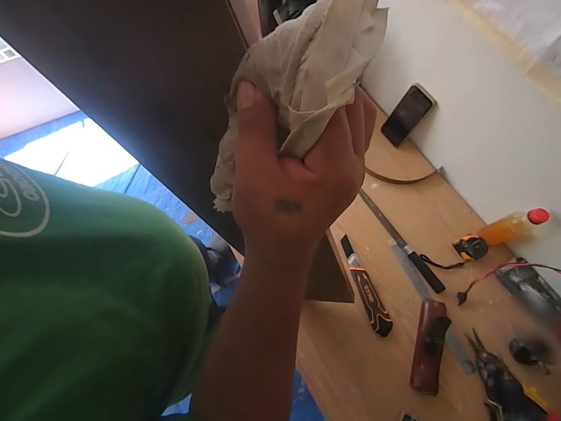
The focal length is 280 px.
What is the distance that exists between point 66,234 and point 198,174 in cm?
12.9

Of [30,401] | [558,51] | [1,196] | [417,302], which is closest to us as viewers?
[30,401]

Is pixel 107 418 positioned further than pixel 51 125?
No

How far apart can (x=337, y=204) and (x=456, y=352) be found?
682mm

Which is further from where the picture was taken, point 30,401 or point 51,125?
point 51,125

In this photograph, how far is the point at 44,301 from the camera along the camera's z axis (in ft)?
0.614

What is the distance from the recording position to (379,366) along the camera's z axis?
0.615 metres

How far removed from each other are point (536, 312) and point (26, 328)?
92.1 cm

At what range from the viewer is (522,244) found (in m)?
0.648

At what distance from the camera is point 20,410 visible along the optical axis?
5.62 inches

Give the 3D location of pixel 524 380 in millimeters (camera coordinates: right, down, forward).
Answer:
(531, 371, 611)

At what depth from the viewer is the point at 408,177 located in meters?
0.778

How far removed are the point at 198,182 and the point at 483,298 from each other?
2.386 ft

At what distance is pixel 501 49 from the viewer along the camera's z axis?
0.495 m

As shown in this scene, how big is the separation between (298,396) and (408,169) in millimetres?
969

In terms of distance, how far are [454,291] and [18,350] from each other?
0.768 m

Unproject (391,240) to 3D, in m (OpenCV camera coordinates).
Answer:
(0.286, 0.079, 0.727)

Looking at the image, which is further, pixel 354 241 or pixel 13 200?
pixel 354 241

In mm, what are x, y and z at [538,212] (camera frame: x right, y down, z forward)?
(518, 3, 563)

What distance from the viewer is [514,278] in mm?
667

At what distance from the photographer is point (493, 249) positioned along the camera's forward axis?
0.733 meters

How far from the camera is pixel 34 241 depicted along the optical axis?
20.3 centimetres

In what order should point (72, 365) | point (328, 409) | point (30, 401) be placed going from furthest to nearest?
point (328, 409)
point (72, 365)
point (30, 401)
